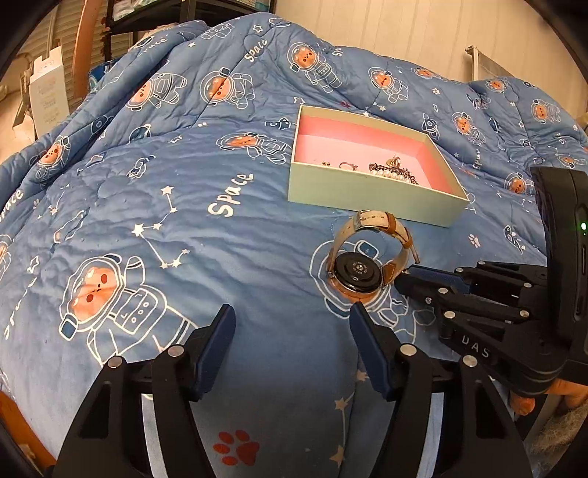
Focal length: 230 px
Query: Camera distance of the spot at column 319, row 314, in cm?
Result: 13.9 centimeters
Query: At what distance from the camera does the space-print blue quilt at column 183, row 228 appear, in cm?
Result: 17.1 centimeters
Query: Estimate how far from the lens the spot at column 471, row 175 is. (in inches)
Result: 12.5 inches
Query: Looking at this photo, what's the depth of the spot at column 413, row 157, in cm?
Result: 30.7 centimeters
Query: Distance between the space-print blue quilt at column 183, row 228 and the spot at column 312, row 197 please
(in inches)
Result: 4.8 inches
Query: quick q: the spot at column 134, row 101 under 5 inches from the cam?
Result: no
